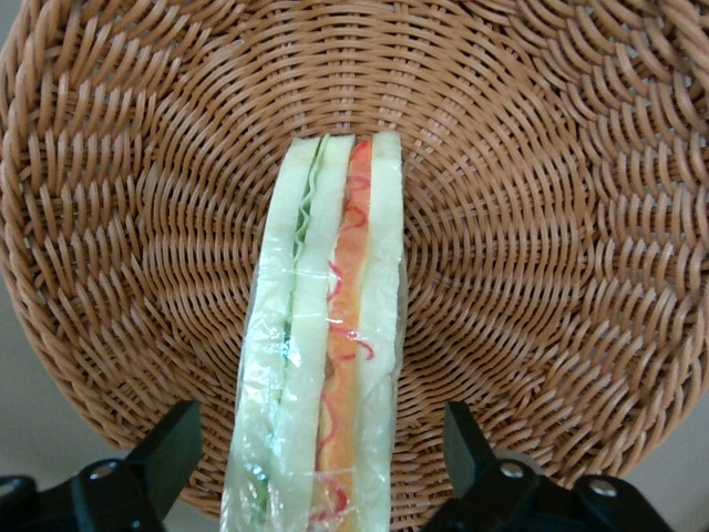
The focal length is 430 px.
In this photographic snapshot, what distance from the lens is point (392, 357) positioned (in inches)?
5.40

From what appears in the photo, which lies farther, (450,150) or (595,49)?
(450,150)

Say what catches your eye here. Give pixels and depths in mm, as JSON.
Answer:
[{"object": "sandwich", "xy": [327, 333], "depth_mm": 137}, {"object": "reddish-brown wicker basket", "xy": [532, 222], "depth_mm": 192}]

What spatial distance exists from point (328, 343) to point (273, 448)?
0.035 m

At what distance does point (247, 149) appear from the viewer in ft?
0.635

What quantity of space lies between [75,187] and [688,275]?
0.251 meters

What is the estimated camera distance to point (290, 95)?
0.609ft

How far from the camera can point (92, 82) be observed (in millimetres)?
169

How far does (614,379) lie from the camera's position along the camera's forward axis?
0.612 ft

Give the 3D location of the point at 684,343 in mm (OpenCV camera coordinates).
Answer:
(124, 27, 162)

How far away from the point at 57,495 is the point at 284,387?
0.198 feet

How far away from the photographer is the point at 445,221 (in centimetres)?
19.6

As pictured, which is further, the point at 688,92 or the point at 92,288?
the point at 92,288

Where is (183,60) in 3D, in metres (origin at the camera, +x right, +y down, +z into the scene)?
(-0.075, -0.091, 0.184)

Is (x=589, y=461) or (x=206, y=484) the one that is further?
(x=206, y=484)

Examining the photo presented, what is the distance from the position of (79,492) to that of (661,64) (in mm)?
208

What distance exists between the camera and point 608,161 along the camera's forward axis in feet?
0.580

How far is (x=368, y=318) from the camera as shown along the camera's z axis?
13.9 centimetres
